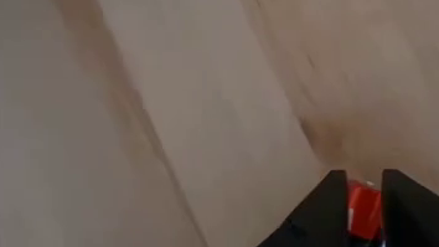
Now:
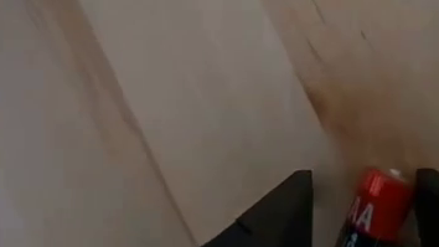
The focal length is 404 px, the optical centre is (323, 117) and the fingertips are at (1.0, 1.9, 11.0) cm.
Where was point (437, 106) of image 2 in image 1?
[405, 132]
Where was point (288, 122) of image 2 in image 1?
[286, 147]
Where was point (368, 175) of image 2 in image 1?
[350, 186]
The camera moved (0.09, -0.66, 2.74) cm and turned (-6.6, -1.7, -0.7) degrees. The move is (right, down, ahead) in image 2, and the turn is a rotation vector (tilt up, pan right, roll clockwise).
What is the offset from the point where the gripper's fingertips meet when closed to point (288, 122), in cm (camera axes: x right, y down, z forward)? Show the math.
In image 1: (286, 147)
Lens distortion: small
With the camera's turn undone = (286, 147) rotated by (6.6, 1.7, 0.7) degrees = (298, 100)
Disparity in y = 100 - 122 = -22 px
Pixels from centre = 100 - 117 = -17 px
Depth = (focal length * move down - pixels from centre * move ahead) / disparity = (404 * (-0.66) - (-17) * 2.74) / (-22) = (-266.64 - (-46.58)) / (-22) = -220.06 / (-22) = 10.0 cm
Right of the camera = (x - centre x) * depth / focal length = (288 - 323) * 10.0 / 404 = -0.9 cm
Down from the camera = (y - centre y) * depth / focal length = (122 - 117) * 10.0 / 404 = 0.1 cm
Offset = (right, down, depth) - fingertips = (-0.9, 0.1, 10.0) - (1.0, 1.9, 11.0) = (-1.9, -1.8, -1.0) cm
Is that point where the fingertips would close? no
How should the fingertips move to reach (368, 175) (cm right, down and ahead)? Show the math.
In image 1: (350, 186)
Lens distortion: small
With the camera's turn undone = (350, 186) rotated by (6.6, 1.7, 0.7) degrees = (361, 139)
Disparity in y = 139 - 175 = -36 px
Pixels from centre = 139 - 117 = 22 px
Depth = (focal length * move down - pixels from centre * move ahead) / disparity = (404 * (-0.66) - 22 * 2.74) / (-36) = (-266.64 - 60.28) / (-36) = -326.92 / (-36) = 9.1 cm
Right of the camera = (x - centre x) * depth / focal length = (368 - 323) * 9.1 / 404 = 1.0 cm
Down from the camera = (y - centre y) * depth / focal length = (175 - 117) * 9.1 / 404 = 1.3 cm
Offset = (right, down, depth) - fingertips = (1.0, 1.3, 9.1) - (1.0, 1.9, 11.0) = (0.0, -0.6, -1.9) cm
Is that point where the fingertips would close? maybe
